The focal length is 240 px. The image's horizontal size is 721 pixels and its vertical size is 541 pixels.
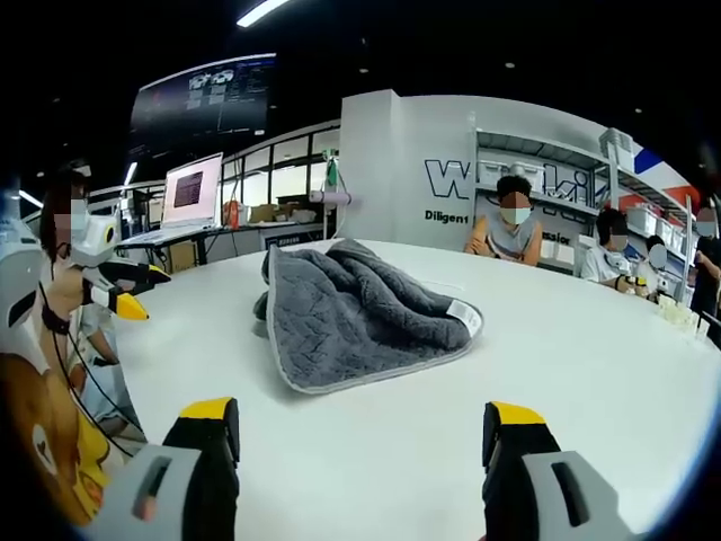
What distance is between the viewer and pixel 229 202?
212.5cm

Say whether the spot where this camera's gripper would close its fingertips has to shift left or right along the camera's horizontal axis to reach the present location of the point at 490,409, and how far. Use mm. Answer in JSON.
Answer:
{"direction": "right", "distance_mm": 48}

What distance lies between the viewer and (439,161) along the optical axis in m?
2.862

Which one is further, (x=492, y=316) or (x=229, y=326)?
(x=492, y=316)

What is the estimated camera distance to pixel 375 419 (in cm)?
17.8

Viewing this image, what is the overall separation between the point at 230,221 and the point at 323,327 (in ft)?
8.008

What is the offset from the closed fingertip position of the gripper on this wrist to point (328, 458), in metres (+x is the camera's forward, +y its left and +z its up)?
(0.011, 0.036, -0.065)

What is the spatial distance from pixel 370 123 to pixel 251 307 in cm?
362.5

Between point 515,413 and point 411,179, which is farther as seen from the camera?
point 411,179

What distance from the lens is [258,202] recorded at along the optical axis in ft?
14.965

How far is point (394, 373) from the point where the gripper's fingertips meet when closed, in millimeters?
113

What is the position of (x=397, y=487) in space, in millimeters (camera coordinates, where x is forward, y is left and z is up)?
(115, -23, -131)

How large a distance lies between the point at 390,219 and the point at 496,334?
3122mm

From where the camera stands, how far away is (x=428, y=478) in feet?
0.395

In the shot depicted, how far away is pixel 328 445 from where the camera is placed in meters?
0.150

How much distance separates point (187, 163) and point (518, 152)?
10.431 feet

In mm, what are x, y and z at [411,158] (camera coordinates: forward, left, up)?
(2989, -708, 1890)

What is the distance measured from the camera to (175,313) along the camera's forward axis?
33.3 cm

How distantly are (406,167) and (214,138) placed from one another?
300.3cm

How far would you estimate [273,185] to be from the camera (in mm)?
4342

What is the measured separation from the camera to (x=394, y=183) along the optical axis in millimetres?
3120

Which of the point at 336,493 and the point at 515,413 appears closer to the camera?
the point at 515,413

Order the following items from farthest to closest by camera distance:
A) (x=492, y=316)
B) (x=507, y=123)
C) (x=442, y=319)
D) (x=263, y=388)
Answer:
(x=507, y=123)
(x=492, y=316)
(x=442, y=319)
(x=263, y=388)

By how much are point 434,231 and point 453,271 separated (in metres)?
2.696

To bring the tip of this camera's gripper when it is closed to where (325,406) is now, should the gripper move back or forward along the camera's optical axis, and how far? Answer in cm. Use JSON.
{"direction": "forward", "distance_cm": 6.3}

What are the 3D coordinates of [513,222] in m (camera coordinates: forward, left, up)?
(1.332, -1.022, 0.456)

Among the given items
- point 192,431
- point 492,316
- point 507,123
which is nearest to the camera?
point 192,431
